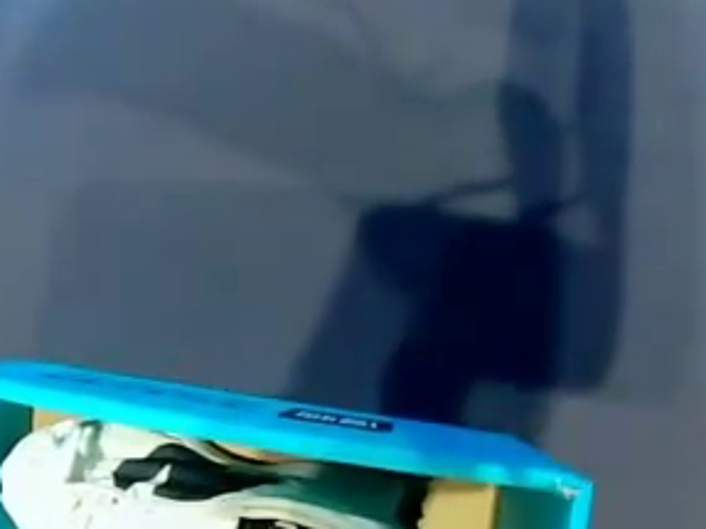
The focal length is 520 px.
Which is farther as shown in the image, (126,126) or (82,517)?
(126,126)

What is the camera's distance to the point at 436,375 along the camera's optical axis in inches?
12.81

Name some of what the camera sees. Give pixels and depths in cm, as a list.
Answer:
- dark table (266,38): 39.6 cm

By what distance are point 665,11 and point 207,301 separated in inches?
18.11

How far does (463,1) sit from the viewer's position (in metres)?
0.39

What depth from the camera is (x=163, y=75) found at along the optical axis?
0.40m

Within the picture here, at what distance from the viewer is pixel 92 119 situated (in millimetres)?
399

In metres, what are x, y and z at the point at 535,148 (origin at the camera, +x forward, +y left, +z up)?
(0.354, -0.126, 0.088)

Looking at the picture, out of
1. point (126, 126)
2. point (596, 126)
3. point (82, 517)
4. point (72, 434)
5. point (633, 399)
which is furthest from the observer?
point (126, 126)

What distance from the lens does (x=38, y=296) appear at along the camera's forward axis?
36.9 centimetres

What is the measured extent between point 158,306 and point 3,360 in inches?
6.34

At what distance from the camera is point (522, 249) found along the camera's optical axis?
13.32 inches

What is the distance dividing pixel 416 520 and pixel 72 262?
0.32m

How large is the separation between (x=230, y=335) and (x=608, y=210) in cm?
27.7

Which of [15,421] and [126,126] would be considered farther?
[126,126]

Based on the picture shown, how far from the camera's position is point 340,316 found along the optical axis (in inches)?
13.36

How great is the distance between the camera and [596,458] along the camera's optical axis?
30.2 centimetres

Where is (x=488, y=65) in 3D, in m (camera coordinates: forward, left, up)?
(0.373, -0.096, 0.158)
